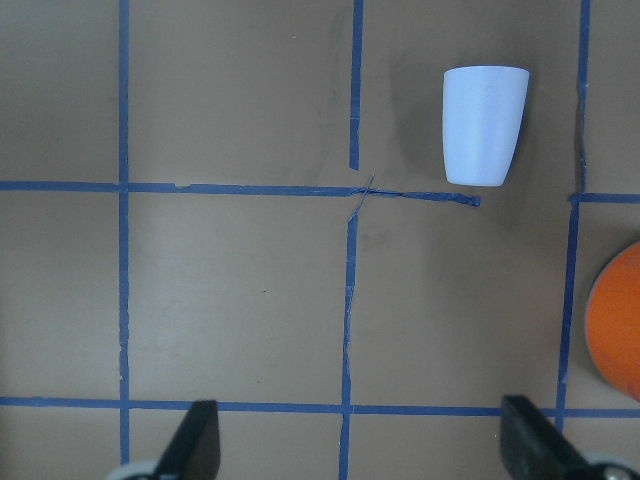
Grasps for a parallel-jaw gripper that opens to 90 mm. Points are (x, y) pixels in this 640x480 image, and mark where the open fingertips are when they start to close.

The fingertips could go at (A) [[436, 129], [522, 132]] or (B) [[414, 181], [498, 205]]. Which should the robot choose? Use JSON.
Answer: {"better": "A", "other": "slips"}

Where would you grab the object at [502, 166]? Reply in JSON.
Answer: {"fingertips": [[433, 128], [525, 133]]}

